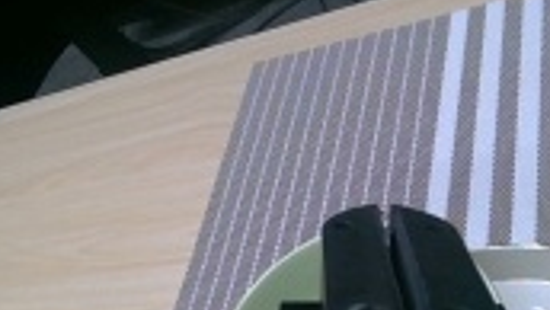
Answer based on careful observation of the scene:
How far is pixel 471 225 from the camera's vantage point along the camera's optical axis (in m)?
0.34

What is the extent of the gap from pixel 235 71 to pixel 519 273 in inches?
11.48

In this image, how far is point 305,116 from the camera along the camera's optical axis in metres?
0.46

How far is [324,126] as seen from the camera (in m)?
0.44

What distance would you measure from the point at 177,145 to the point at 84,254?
101mm

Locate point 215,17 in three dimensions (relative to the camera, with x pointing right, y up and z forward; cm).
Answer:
(-15.5, 36.2, 189.3)

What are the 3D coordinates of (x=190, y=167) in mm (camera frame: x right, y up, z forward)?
(-58, -10, 489)

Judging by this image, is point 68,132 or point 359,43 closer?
point 359,43

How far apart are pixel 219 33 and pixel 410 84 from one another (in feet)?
4.89

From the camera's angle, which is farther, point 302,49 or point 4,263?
point 4,263

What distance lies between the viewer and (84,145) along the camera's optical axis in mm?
582

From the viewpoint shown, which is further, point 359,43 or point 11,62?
point 11,62

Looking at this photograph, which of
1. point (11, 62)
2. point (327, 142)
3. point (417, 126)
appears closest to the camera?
point (417, 126)

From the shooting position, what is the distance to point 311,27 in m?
0.52

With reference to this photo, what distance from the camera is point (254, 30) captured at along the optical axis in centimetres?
185.4

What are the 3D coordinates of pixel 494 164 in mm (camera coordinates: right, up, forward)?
(113, -5, 354)

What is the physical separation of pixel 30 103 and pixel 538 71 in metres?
0.49

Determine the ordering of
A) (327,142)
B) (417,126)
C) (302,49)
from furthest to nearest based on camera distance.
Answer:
(302,49)
(327,142)
(417,126)

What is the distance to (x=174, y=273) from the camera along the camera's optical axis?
43.2cm

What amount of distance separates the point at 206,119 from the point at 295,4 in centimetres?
138.8

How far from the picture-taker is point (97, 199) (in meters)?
0.53

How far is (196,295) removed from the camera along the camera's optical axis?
1.346 feet

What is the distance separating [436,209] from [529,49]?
11.1 centimetres
